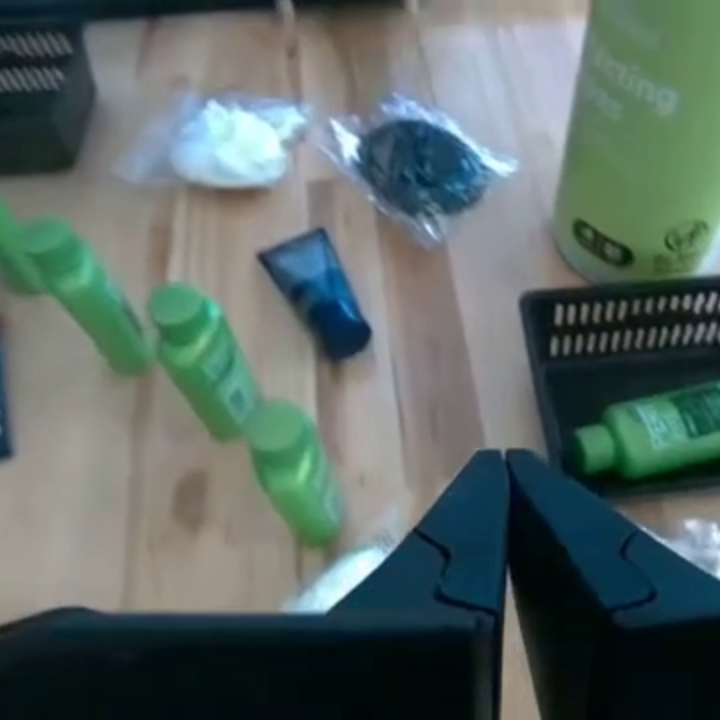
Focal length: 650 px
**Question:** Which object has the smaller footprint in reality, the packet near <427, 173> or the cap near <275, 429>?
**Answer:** the cap

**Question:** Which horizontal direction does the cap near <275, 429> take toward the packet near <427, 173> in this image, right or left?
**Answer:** right

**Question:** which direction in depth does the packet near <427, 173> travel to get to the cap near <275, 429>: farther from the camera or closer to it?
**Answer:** closer

